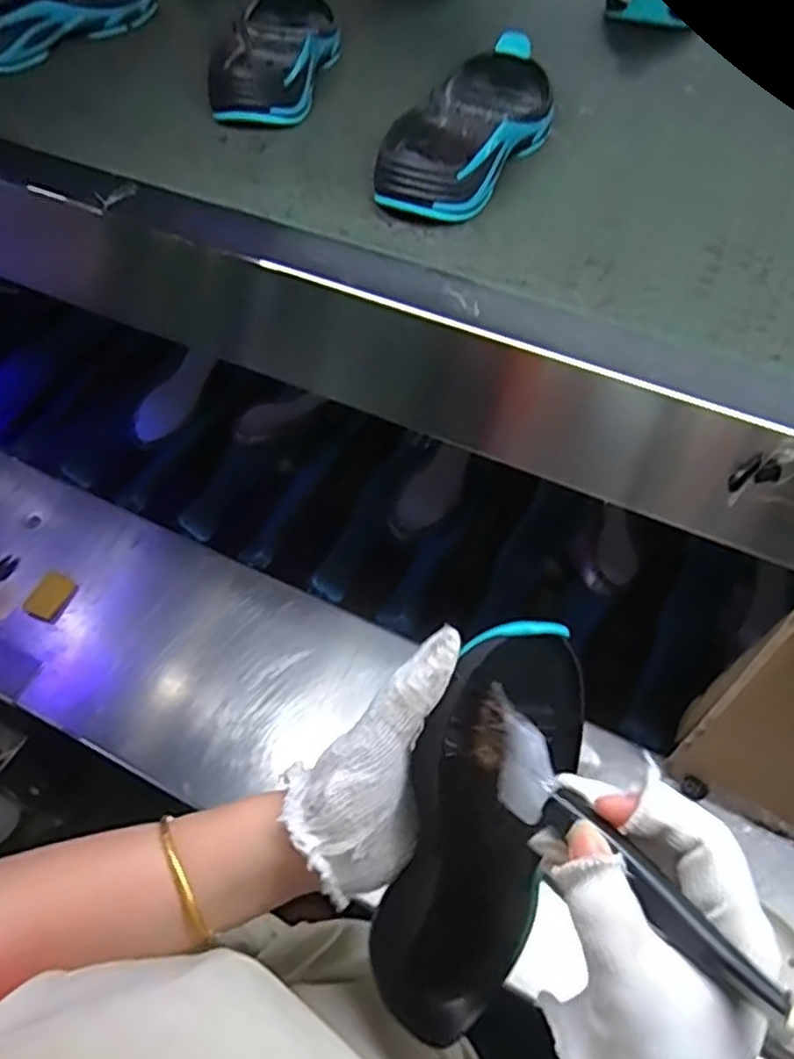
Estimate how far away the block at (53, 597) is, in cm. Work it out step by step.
Edge pixels: (65, 574), (34, 619)
True size ≈ 5.8 cm
Apparent size = √((65 - 34)² + (619 - 574)²) = 55 px
Focal length ≈ 700 px
Depth = focal length · true size / apparent size = 700 · 5.8 / 55 = 73.8 cm
